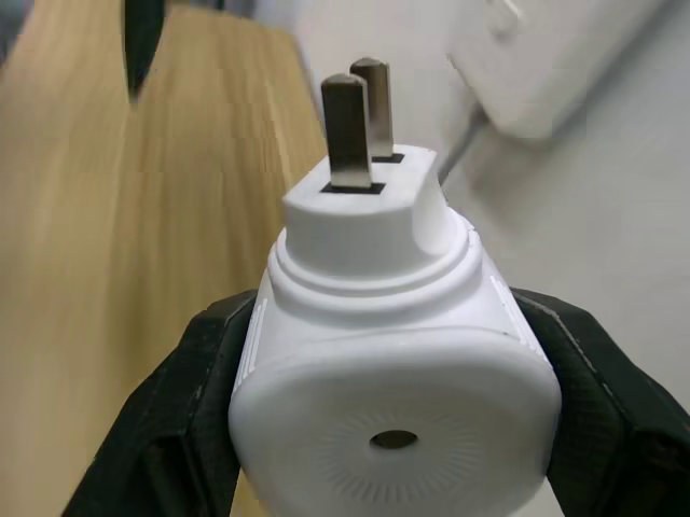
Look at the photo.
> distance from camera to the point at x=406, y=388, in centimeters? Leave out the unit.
6.3
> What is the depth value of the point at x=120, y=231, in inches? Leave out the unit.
11.3
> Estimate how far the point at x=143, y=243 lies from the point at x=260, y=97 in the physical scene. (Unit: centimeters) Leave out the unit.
22.6
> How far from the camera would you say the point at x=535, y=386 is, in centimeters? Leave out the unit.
6.2
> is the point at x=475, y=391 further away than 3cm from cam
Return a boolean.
true
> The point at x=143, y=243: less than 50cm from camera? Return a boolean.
true
